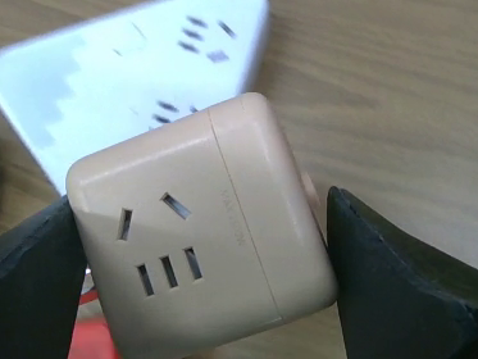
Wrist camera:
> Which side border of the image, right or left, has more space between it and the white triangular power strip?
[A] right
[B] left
A
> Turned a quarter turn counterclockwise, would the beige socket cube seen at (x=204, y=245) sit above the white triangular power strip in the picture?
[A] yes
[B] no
A
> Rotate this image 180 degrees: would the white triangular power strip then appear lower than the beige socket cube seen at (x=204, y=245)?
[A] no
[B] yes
B
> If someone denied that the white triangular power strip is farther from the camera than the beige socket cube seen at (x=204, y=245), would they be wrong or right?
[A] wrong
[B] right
A
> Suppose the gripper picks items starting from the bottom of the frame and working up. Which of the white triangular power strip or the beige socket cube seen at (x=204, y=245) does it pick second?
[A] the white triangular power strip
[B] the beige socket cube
A
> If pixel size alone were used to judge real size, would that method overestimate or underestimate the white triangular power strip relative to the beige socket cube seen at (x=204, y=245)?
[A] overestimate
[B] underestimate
B
